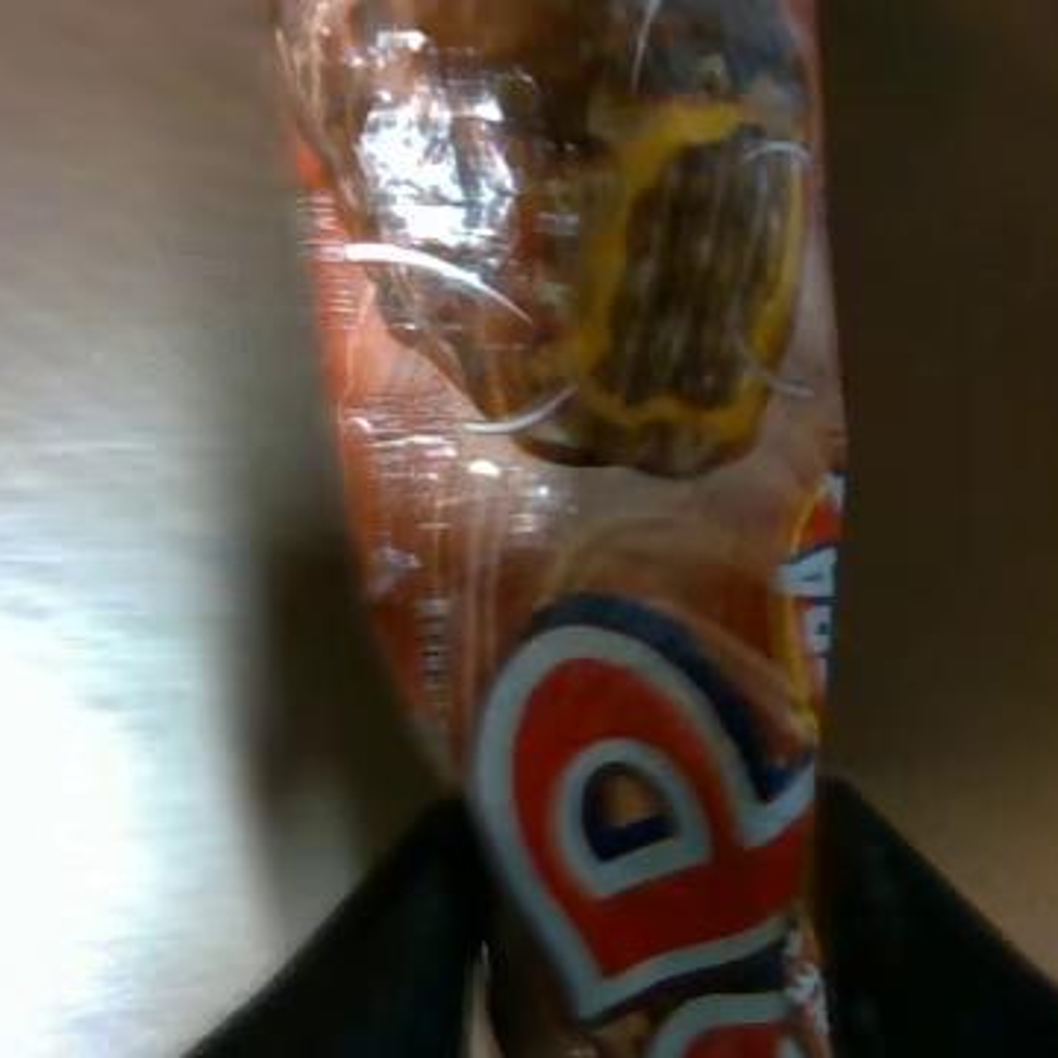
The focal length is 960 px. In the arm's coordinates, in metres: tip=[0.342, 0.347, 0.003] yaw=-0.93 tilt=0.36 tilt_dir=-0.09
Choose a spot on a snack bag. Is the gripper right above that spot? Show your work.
Snack bag: pixel (556, 148)
Where the gripper would land: (615, 875)
Error right in the image ≈ -0.009 m
Error up in the image ≈ 0.065 m
Image right, in the arm's axes = (cos(yaw), sin(yaw)) = (cos(-0.93), sin(-0.93)) = (0.598, -0.802)
Image up, in the arm's axes = (-sin(yaw), cos(yaw)) = (0.802, 0.598)
Move = error right · image right + error up · image up = -0.009 · (0.598, -0.802) + 0.065 · (0.802, 0.598) = (0.047, 0.046) m
New position = tip + move = (0.342, 0.347) + (0.047, 0.046) = (0.389, 0.393) m
Distance to move = √(0.047² + 0.046²) = 0.066 m
Lined up (within 0.02 m)? 0.066 ≥ 0.02, so no
